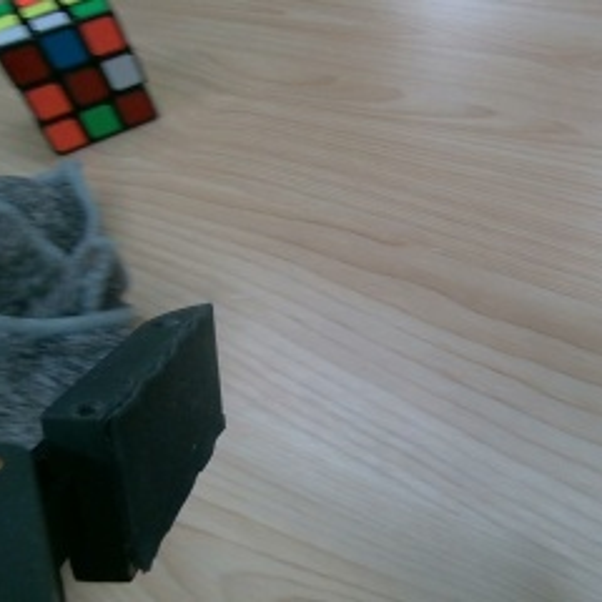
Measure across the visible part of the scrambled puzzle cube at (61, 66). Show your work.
Physical span ~ 5.2 cm
Edge pixels: (20, 88), (120, 35)
Span in pixels = sqrt((120 - 20)**2 + (88 - 35)**2) = 113 px
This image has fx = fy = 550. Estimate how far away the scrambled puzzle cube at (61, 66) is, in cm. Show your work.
Depth = focal length * physical span / span in pixels = 550 * 5.2 / 113 = 25.3 cm
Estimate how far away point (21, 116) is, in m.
0.312
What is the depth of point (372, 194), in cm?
23.6
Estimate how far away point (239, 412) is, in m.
0.180
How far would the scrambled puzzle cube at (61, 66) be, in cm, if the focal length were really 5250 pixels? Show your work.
Depth = focal length * physical span / span in pixels = 5250 * 5.2 / 113 = 241.6 cm
